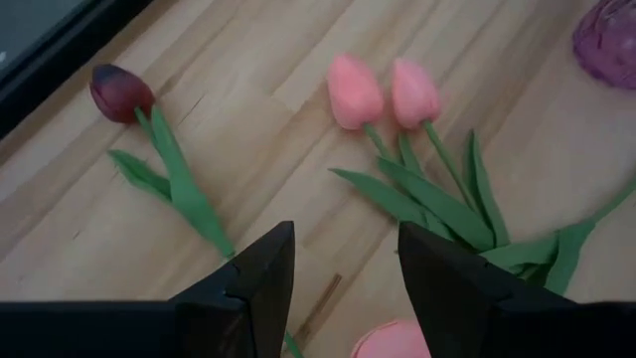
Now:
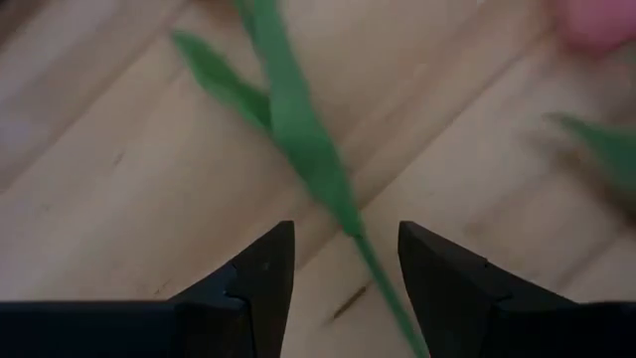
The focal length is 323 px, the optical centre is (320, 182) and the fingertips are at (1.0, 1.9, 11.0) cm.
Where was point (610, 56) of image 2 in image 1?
[364, 133]
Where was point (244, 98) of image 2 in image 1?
[157, 187]
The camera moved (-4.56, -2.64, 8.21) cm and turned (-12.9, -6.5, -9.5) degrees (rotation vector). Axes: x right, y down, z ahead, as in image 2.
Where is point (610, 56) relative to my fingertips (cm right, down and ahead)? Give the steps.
Same point in image 1: (364, 133)
Lens distortion: small
Without the rotation = (364, 133) rotated by (12.9, 6.5, 9.5) degrees = (421, 65)
Disparity in x = 421 − 610 = -189 px
Pixels from centre = 421 − 320 = 101 px
Depth = (focal length × move right − pixels from centre × move ahead) / disparity = (323 × (-4.56) − 101 × 8.21) / (-189) = (-1472.88 − 829.21) / (-189) = -2302.09 / (-189) = 12.2 cm
Right of the camera ≈ 11.1 cm
Down from the camera ≈ -4.8 cm
Offset = (right, down, depth) − fingertips = (11.1, -4.8, 12.2) − (1.0, 1.9, 11.0) = (10.1, -6.7, 1.2) cm
Between the fingers? no
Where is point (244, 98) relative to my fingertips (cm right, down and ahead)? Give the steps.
Same point in image 1: (157, 187)
Lens distortion: small
Without the rotation = (157, 187) rotated by (12.9, 6.5, 9.5) degrees = (204, 91)
Disparity in x = 204 − 244 = -40 px
Pixels from centre = 204 − 320 = -116 px
Depth = (focal length × move right − pixels from centre × move ahead) / disparity = (323 × (-4.56) − (-116) × 8.21) / (-40) = (-1472.88 − (-952.36)) / (-40) = -520.52 / (-40) = 13.0 cm
Right of the camera = (x − centre x) × depth / focal length = (244 − 320) × 13.0 / 323 = -3.1 cm
Down from the camera = (y − centre y) × depth / focal length = (98 − 182) × 13.0 / 323 = -3.4 cm
Offset = (right, down, depth) − fingertips = (-3.1, -3.4, 13.0) − (1.0, 1.9, 11.0) = (-4.1, -5.3, 2.0) cm
Between the fingers? no
